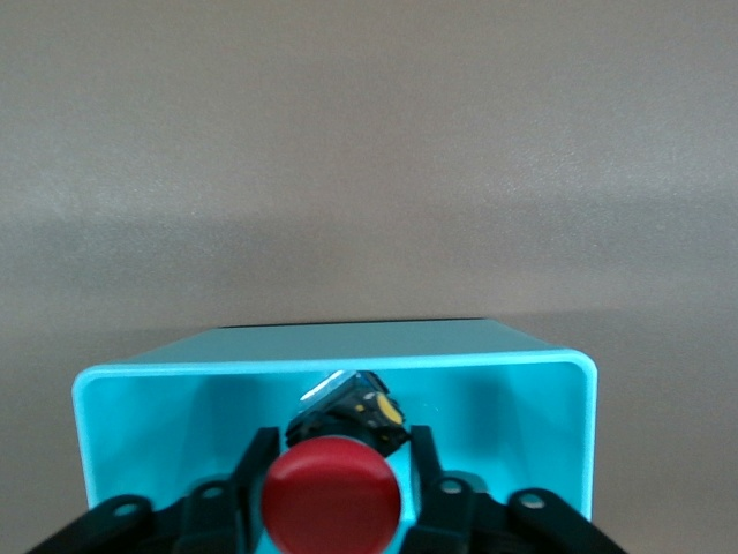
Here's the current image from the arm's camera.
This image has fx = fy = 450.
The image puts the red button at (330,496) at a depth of 0.126 meters.
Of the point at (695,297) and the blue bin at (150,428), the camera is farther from the point at (695,297).
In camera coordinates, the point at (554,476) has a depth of 0.147 meters.
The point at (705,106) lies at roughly 0.181 meters from the camera.
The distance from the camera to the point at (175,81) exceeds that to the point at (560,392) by 0.042 meters.
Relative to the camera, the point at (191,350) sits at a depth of 0.158 meters.
